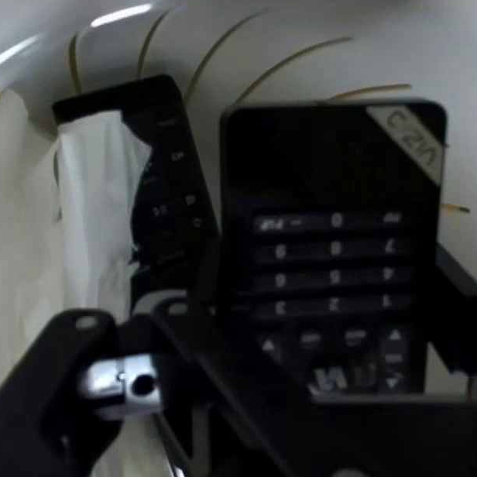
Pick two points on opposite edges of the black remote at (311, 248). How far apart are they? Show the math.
Real span ≈ 5.3 cm
Opposite edges: (224, 247), (434, 251)
Apparent span = √((434 - 224)² + (251 - 247)²) = 210 px
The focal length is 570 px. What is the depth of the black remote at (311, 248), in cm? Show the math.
Distance = focal length · real span / apparent span = 570 · 5.3 / 210 = 14.4 cm
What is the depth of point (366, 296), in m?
0.146
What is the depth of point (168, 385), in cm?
11.7
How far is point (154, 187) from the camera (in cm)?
21.1
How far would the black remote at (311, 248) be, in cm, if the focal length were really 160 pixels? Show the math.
Distance = focal length · real span / apparent span = 160 · 5.3 / 210 = 4.0 cm
